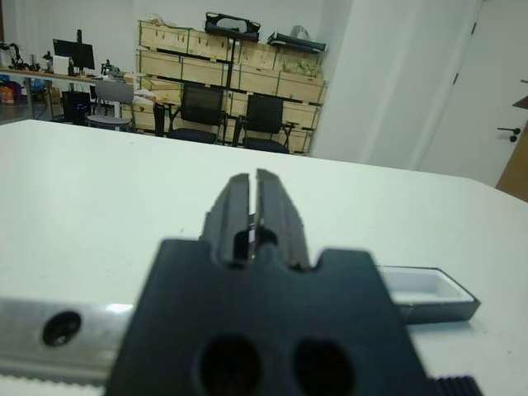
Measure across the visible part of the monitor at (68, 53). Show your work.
Physical size ≈ 44.7 cm
Endpoints: (54, 51), (93, 57)
Size in the image = √((93 - 54)² + (57 - 51)²) = 39 px
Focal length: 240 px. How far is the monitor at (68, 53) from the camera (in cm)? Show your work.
Distance from the camera = focal length · physical size / size in the image = 240 · 44.7 / 39 = 275.1 cm
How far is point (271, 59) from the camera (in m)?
3.135
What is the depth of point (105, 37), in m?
3.270
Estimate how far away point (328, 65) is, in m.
2.899
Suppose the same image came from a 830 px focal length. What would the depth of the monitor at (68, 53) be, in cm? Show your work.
Distance from the camera = focal length · physical size / size in the image = 830 · 44.7 / 39 = 951.3 cm
